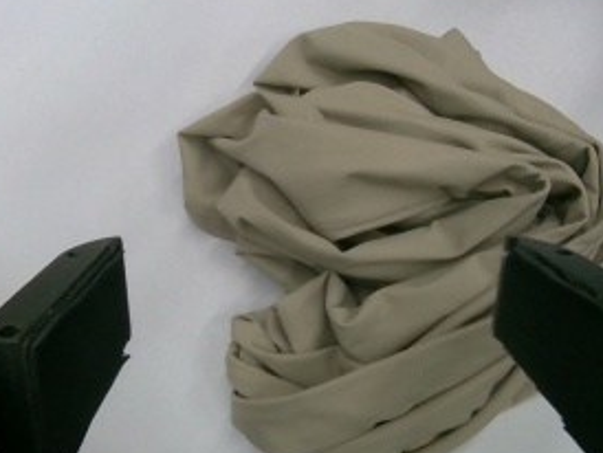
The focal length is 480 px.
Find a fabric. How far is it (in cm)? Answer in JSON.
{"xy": [370, 172], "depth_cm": 19.5}
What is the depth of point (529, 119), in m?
0.199
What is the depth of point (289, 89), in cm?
26.8
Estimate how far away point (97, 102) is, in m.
0.291
